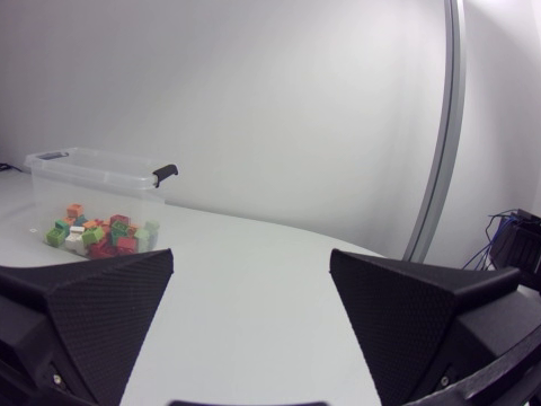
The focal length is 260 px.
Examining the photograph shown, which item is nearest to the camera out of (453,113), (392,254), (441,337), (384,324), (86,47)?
(441,337)

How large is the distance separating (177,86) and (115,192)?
49.2 cm

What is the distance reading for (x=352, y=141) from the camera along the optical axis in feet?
2.585

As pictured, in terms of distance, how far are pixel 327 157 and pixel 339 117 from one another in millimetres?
134

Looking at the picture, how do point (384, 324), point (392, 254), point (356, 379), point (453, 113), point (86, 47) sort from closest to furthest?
point (384, 324) < point (356, 379) < point (453, 113) < point (86, 47) < point (392, 254)

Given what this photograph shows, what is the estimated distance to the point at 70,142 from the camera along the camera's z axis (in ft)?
2.264

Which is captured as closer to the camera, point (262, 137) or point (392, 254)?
point (262, 137)

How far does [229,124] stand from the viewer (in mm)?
738

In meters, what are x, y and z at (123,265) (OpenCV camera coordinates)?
(-0.042, 0.019, 0.064)

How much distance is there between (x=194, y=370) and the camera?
247 millimetres

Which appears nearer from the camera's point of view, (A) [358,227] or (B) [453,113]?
(B) [453,113]

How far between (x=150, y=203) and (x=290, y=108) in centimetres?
52.1

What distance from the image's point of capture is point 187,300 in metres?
0.374

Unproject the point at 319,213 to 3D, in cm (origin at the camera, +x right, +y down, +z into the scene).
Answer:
(16.4, 3.6, 84.8)

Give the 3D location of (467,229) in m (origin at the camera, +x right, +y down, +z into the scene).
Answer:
(0.912, 0.135, 0.927)

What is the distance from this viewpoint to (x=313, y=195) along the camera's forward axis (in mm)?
828

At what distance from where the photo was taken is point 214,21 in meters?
0.636

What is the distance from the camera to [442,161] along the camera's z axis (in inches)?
23.37

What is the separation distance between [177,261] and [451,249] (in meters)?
1.118

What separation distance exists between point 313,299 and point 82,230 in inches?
17.23

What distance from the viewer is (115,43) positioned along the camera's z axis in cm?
61.2

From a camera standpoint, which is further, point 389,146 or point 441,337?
point 389,146

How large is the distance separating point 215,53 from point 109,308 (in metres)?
0.788
